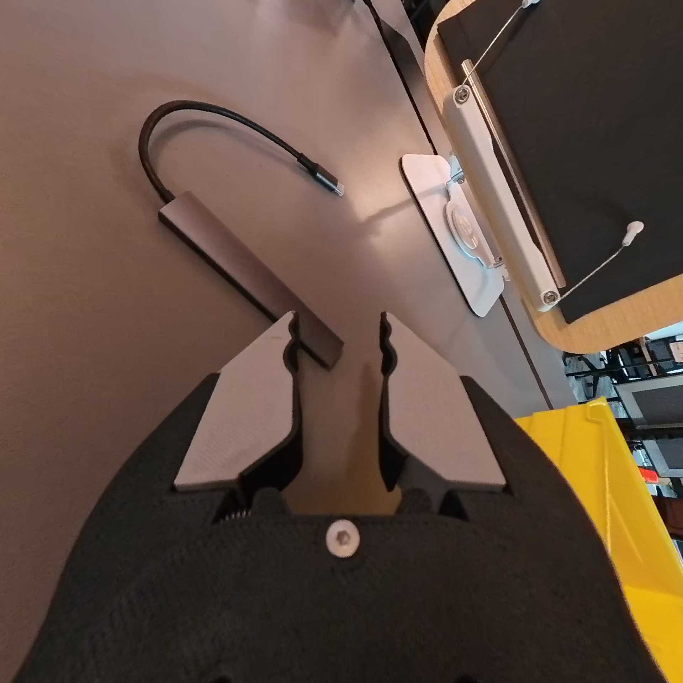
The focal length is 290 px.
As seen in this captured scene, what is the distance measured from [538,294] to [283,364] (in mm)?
266

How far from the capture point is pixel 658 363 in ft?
10.067

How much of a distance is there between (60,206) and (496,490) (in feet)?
0.605

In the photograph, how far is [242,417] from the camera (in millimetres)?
77

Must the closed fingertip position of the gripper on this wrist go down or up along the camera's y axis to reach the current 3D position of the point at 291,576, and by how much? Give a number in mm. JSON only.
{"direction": "down", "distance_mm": 52}

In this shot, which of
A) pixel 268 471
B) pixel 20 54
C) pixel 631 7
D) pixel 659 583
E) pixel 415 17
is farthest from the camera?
pixel 415 17

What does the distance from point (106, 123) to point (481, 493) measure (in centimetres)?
21.6

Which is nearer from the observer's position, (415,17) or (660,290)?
(660,290)

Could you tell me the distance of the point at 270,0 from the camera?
0.846 feet

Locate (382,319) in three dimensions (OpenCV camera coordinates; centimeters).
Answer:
(1.9, -1.0, 13.3)

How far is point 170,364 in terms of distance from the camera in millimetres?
131

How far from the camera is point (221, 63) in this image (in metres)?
0.199

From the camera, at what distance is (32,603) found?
3.48 inches

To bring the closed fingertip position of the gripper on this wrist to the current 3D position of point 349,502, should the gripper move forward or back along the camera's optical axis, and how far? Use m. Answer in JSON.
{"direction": "forward", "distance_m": 0.020}

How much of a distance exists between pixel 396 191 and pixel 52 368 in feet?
1.063

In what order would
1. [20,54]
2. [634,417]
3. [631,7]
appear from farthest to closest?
[634,417], [631,7], [20,54]

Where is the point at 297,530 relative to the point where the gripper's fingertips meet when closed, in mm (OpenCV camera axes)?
(-7, 48, -102)

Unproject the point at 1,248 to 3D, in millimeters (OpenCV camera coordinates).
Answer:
(-125, -34, 105)

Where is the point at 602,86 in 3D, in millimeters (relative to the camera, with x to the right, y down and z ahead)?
(213, -208, 234)

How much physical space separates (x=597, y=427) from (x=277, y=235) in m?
0.265

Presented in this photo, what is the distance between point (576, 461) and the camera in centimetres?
19.2

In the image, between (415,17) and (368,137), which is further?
(415,17)

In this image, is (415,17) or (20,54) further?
(415,17)

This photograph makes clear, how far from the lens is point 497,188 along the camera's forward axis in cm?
24.7

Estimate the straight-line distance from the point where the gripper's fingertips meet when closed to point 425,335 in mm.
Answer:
149

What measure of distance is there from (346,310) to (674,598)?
0.383 m

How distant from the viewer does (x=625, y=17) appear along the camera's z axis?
0.222m
